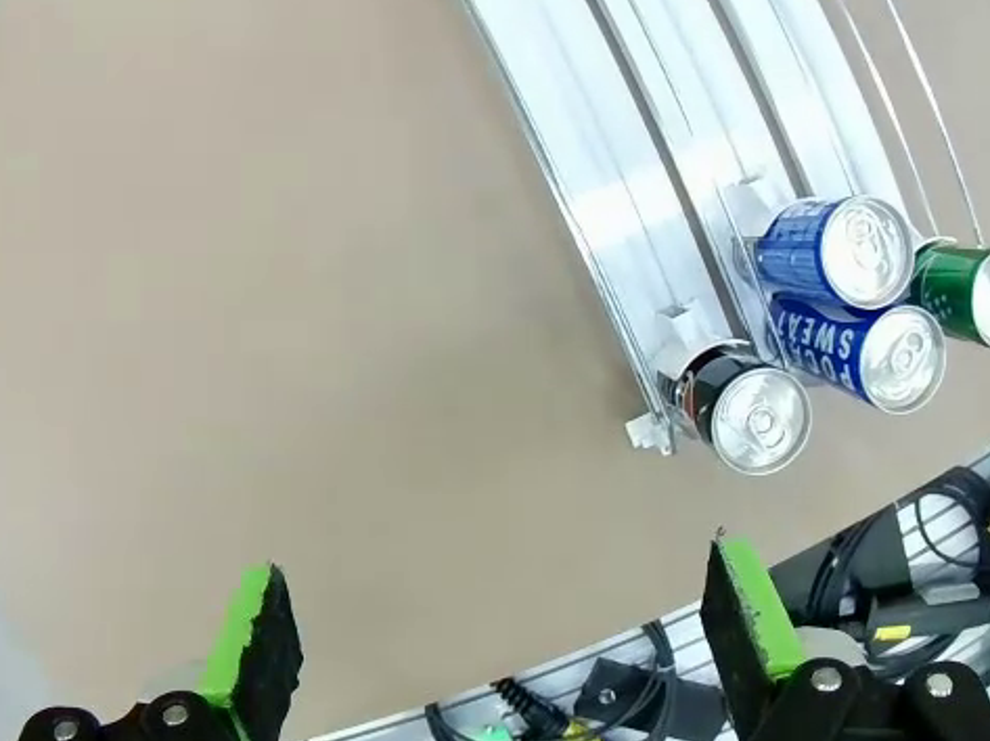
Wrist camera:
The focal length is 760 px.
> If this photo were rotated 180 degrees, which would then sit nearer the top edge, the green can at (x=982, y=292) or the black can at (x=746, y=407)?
the black can
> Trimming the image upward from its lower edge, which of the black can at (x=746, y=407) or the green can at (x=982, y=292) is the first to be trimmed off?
the black can
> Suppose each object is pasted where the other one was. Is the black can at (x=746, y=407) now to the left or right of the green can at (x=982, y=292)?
right
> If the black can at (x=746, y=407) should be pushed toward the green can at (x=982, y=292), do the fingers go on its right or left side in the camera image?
left
